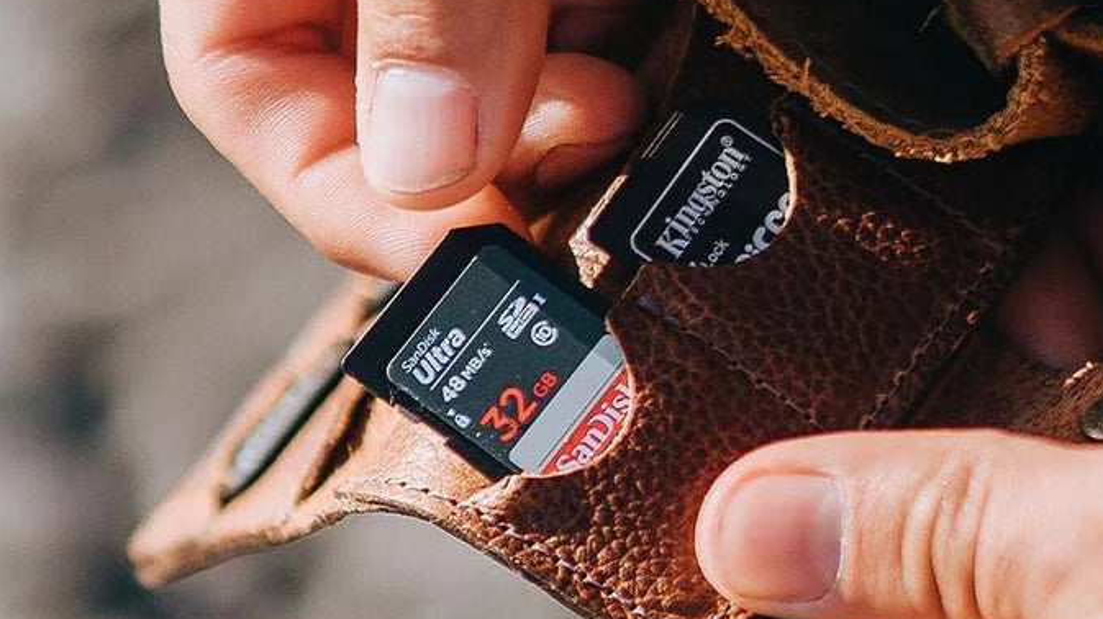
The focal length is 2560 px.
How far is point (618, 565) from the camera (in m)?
0.27
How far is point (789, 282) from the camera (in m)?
0.28
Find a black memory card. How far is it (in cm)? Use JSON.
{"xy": [500, 357], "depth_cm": 27.8}
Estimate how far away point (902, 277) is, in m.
0.28
